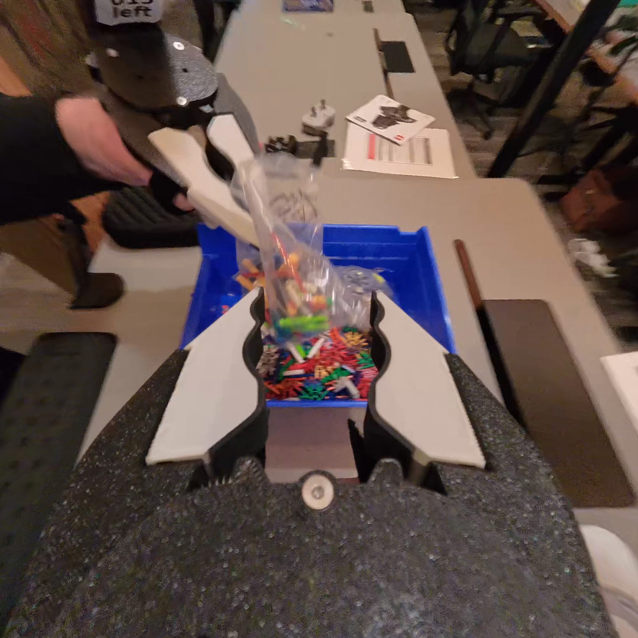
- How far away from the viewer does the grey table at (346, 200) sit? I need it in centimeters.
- 49.2 cm
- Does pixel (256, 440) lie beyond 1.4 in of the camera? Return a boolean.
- true
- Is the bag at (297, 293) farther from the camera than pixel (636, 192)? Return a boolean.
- false
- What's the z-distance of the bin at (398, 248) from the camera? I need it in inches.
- 13.9 in
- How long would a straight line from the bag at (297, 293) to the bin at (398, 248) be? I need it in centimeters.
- 22.8 cm
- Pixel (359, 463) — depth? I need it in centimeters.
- 30.0 cm
